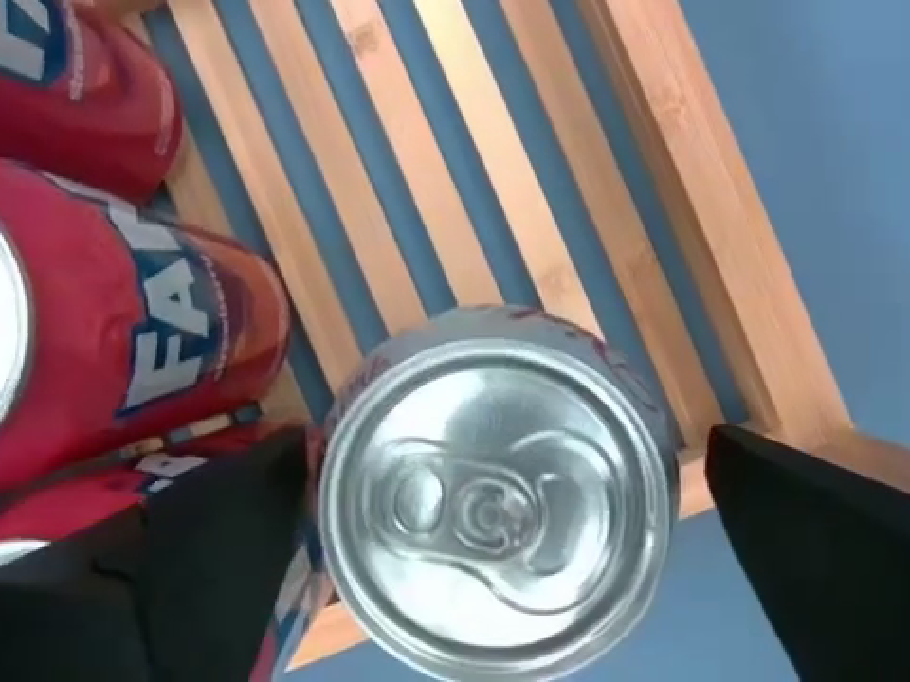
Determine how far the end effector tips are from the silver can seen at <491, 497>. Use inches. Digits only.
0.6
